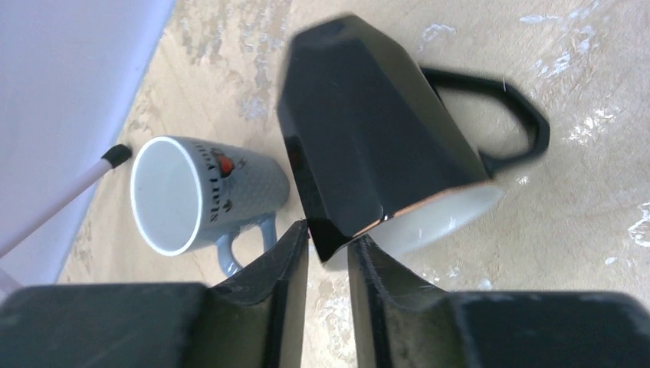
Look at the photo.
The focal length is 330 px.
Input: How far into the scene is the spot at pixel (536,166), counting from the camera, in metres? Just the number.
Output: 0.166
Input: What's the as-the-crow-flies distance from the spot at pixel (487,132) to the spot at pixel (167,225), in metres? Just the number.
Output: 0.196
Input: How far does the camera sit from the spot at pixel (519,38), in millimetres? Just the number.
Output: 167
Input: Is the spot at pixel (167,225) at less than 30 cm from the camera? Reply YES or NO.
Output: YES
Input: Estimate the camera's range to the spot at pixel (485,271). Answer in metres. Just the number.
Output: 0.182
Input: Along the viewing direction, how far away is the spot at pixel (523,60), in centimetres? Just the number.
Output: 16.6
